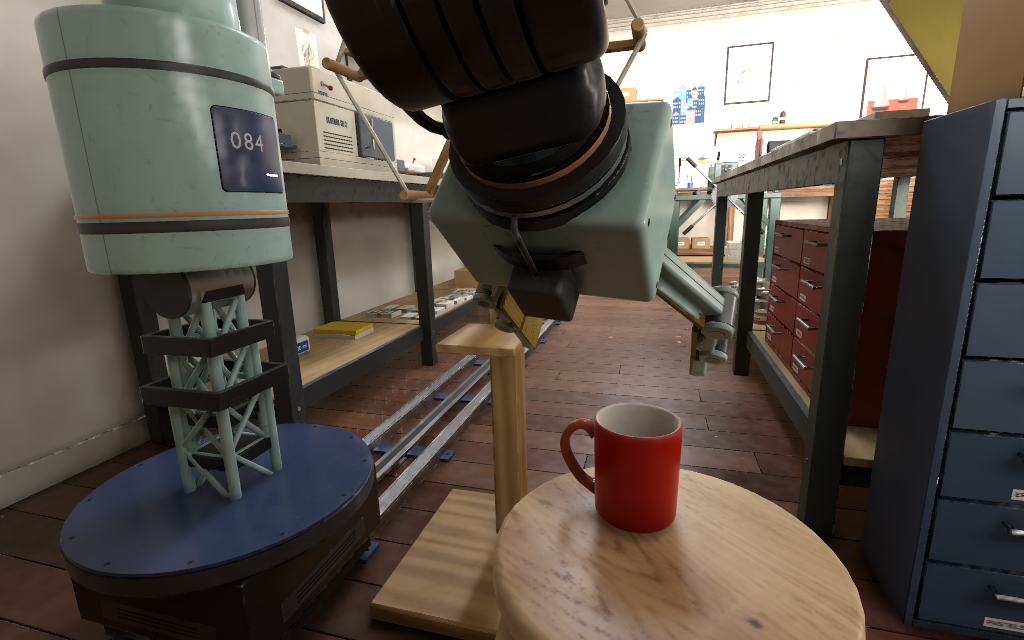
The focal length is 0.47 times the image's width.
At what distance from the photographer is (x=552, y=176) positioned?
220 mm

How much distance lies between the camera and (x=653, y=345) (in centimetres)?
264.9

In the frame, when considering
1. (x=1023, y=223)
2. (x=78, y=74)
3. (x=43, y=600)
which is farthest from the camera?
(x=43, y=600)

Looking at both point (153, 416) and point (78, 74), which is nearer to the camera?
point (78, 74)

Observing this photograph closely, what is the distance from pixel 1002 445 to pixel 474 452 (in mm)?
1189

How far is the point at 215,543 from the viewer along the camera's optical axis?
0.74m

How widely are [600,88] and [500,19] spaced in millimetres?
68

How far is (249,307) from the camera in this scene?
2.08m

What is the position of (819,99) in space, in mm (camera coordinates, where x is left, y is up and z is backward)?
(-3550, 2546, -5722)

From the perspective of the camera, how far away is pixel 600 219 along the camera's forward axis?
9.10 inches

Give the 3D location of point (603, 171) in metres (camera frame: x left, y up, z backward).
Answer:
(-0.041, 0.067, -0.223)

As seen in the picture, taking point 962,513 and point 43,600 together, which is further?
point 43,600

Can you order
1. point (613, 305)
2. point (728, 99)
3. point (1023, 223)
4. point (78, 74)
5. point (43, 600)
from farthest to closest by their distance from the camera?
point (728, 99)
point (613, 305)
point (43, 600)
point (1023, 223)
point (78, 74)

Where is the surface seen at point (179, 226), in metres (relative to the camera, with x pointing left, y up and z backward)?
(0.462, 0.130, -0.689)

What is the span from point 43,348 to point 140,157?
1.13 metres

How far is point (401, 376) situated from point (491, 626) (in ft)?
4.95

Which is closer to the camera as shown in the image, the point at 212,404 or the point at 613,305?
the point at 212,404

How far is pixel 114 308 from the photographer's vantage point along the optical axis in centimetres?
156.4

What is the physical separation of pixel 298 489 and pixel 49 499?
1006 millimetres

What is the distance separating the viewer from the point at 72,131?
0.66m

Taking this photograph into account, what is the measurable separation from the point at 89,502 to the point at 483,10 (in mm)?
1091

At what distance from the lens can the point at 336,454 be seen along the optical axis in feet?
3.30

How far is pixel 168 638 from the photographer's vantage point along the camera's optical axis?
2.575 feet
